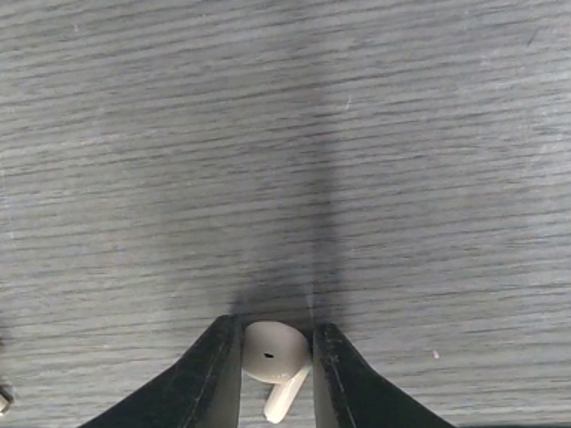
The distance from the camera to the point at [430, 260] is 0.138 m.
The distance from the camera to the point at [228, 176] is 0.136 m.
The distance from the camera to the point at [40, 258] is 0.149 m.
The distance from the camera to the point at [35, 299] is 0.153 m.
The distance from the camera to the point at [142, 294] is 0.149 m.
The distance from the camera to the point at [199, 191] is 0.138 m.
